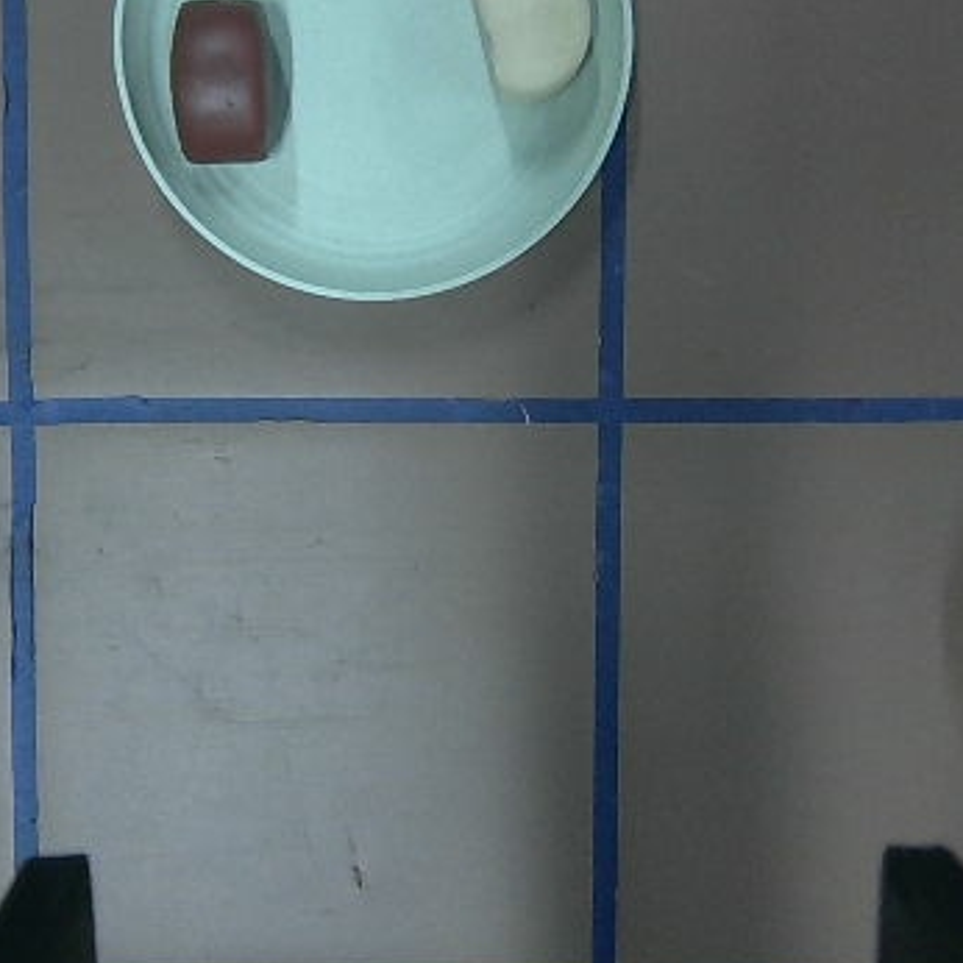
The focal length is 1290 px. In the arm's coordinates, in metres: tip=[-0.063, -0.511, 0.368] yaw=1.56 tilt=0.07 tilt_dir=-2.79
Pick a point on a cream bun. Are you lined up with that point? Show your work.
Cream bun: pixel (532, 12)
Where the gripper would land: (432, 523)
Offset right in the image ≈ 0.038 m
Offset up in the image ≈ 0.195 m
Image right, in the arm's axes = (cos(yaw), sin(yaw)) = (cos(1.56), sin(1.56)) = (0.011, 1.000)
Image up, in the arm's axes = (-sin(yaw), cos(yaw)) = (-1.000, 0.011)
Move = offset right × image right + offset up × image up = 0.038 × (0.011, 1.000) + 0.195 × (-1.000, 0.011) = (-0.195, 0.040) m
Goal = tip + move = (-0.063, -0.511) + (-0.195, 0.040) = (-0.258, -0.471) m
Length of the move = √((-0.195)² + 0.040²) = 0.199 m
Lined up (within 0.02 m)? 0.199 ≥ 0.02, so no
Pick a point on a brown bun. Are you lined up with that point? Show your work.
Brown bun: pixel (224, 76)
Where the gripper would land: (432, 523)
Offset right in the image ≈ -0.077 m
Offset up in the image ≈ 0.173 m
Image right, in the arm's axes = (cos(yaw), sin(yaw)) = (cos(1.56), sin(1.56)) = (0.011, 1.000)
Image up, in the arm's axes = (-sin(yaw), cos(yaw)) = (-1.000, 0.011)
Move = offset right × image right + offset up × image up = -0.077 × (0.011, 1.000) + 0.173 × (-1.000, 0.011) = (-0.174, -0.075) m
Goal = tip + move = (-0.063, -0.511) + (-0.174, -0.075) = (-0.237, -0.586) m
Length of the move = √((-0.174)² + (-0.075)²) = 0.189 m
Lined up (within 0.02 m)? 0.189 ≥ 0.02, so no
